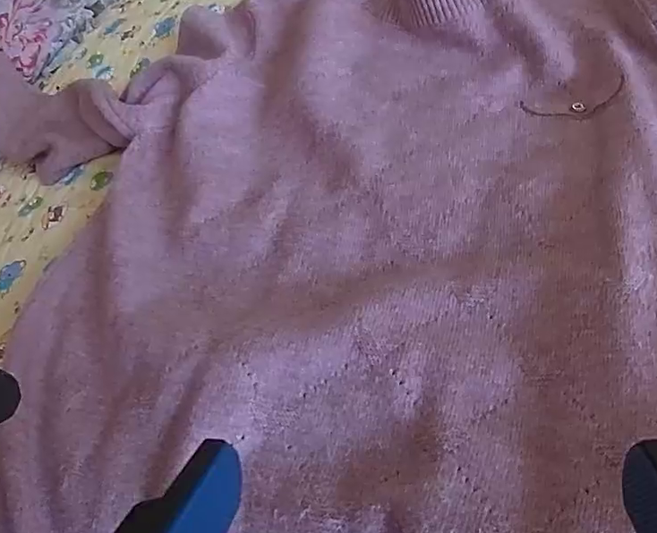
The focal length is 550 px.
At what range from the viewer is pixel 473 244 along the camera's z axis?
267mm

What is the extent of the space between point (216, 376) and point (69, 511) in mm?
107

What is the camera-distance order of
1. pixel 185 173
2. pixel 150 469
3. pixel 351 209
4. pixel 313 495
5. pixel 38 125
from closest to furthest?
pixel 313 495
pixel 150 469
pixel 351 209
pixel 185 173
pixel 38 125

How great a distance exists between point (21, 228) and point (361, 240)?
1.074ft

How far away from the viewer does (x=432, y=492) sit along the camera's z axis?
0.186 m

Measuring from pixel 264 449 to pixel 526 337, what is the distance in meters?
0.120

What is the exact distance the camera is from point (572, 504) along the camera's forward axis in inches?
6.34

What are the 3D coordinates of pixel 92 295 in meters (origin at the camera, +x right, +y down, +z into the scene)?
(-0.148, 0.016, 0.320)

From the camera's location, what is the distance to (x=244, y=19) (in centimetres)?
45.5

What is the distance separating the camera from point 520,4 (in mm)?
352

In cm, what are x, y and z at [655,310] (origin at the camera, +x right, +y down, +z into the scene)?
(13.4, 1.7, 19.8)

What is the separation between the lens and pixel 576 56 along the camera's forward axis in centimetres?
33.5

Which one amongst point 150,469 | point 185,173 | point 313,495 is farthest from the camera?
point 185,173

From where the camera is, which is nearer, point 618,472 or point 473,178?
point 618,472

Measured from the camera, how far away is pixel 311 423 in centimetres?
22.2

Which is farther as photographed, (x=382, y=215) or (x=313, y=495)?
(x=382, y=215)

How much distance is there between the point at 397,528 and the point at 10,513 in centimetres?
19.4

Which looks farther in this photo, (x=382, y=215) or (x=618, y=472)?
(x=382, y=215)

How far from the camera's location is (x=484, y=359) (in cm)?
21.8

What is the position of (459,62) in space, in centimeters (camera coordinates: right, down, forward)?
(8.9, -14.8, 36.7)

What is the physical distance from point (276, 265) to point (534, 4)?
0.272m

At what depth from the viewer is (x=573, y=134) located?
11.54 inches

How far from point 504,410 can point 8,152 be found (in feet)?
1.791
